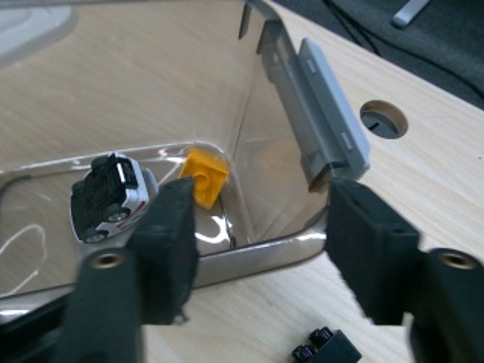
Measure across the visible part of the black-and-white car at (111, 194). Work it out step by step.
Actual size: about 6.6 cm
Opposite edges: (77, 237), (138, 162)
Size in the image = sqrt((138 - 77)^2 + (237 - 162)^2) = 97 px
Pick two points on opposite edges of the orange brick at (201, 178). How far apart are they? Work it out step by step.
Actual size: about 3.2 cm
Opposite edges: (182, 170), (222, 187)
Size in the image = sqrt((222 - 182)^2 + (187 - 170)^2) = 43 px
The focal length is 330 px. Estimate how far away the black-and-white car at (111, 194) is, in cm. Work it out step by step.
Depth = focal length * actual size / size in the image = 330 * 6.6 / 97 = 22.5 cm
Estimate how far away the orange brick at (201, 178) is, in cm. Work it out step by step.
Depth = focal length * actual size / size in the image = 330 * 3.2 / 43 = 24.6 cm
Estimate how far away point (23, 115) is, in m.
0.29
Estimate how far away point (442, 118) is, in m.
0.34
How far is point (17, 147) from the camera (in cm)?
27.2
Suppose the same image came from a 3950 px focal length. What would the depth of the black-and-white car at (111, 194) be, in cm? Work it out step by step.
Depth = focal length * actual size / size in the image = 3950 * 6.6 / 97 = 268.8 cm
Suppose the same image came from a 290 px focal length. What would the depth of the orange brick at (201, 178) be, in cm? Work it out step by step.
Depth = focal length * actual size / size in the image = 290 * 3.2 / 43 = 21.6 cm
